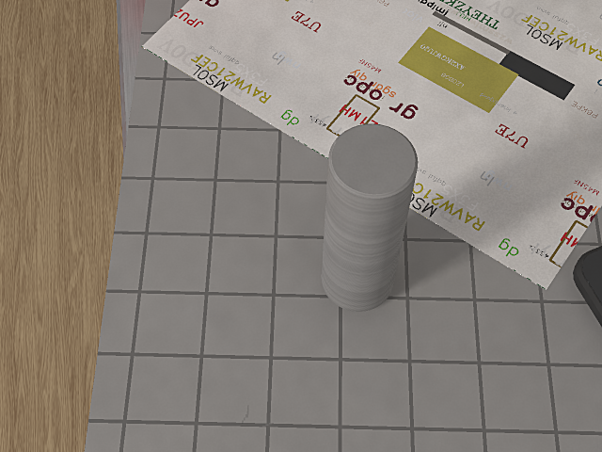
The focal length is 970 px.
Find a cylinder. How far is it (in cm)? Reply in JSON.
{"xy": [366, 214], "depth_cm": 31.3}
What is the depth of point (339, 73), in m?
0.437
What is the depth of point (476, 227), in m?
0.398
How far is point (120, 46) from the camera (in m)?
0.445
